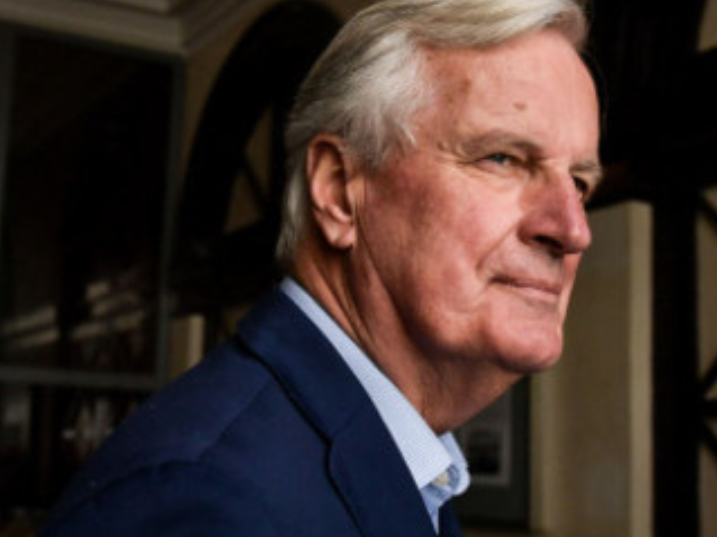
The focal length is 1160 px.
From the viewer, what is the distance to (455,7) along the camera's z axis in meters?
1.16

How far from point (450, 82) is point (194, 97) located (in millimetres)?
5394

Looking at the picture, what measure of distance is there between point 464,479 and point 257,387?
1.02ft

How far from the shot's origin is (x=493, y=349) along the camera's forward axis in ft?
3.69

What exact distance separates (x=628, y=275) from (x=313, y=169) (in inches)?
81.4

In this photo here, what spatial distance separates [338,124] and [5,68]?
5333mm

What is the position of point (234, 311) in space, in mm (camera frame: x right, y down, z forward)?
(-601, 210, 5832)

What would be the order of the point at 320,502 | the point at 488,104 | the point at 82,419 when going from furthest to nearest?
the point at 82,419 → the point at 488,104 → the point at 320,502

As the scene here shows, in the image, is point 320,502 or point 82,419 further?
point 82,419

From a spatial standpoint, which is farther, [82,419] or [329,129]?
[82,419]

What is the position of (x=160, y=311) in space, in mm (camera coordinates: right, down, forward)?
(-1044, 228, 6370)

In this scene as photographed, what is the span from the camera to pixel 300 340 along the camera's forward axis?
106 cm

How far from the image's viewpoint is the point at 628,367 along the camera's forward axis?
312 cm

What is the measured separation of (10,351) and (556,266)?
5.29 meters

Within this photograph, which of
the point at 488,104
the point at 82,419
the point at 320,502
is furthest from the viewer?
the point at 82,419

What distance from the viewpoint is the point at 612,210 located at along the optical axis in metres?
3.22

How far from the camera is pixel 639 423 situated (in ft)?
10.2

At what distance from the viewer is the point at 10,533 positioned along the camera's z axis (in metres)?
5.84

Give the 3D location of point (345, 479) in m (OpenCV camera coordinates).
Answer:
(-0.01, 0.17, 0.96)

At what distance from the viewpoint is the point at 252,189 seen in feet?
18.8

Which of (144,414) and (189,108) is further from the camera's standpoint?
(189,108)

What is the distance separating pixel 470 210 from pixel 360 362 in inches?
7.3

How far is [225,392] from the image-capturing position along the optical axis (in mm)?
975
